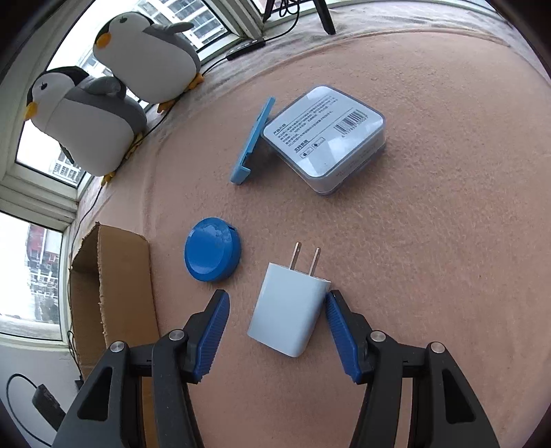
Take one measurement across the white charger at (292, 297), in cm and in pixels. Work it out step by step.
Real span ≈ 3.7 cm
Edges: (261, 285), (321, 308)
Span in the image = √((321 - 261)² + (308 - 285)²) = 64 px
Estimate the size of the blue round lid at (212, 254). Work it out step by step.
Real span ≈ 4.9 cm
Edges: (212, 217), (212, 281)
Span in the image = 281 - 217 = 64 px
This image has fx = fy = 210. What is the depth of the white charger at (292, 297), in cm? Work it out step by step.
Distance from the camera = focal length · real span / span in the image = 210 · 3.7 / 64 = 12.1 cm
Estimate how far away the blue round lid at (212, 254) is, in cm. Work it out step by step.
Distance from the camera = focal length · real span / span in the image = 210 · 4.9 / 64 = 16.1 cm
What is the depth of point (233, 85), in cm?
22.2
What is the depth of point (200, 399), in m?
0.144
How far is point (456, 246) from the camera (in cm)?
9.7
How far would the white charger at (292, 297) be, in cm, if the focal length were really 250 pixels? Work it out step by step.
Distance from the camera = focal length · real span / span in the image = 250 · 3.7 / 64 = 14.5 cm
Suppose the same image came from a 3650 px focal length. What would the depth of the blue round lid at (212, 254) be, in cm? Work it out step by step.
Distance from the camera = focal length · real span / span in the image = 3650 · 4.9 / 64 = 279.5 cm
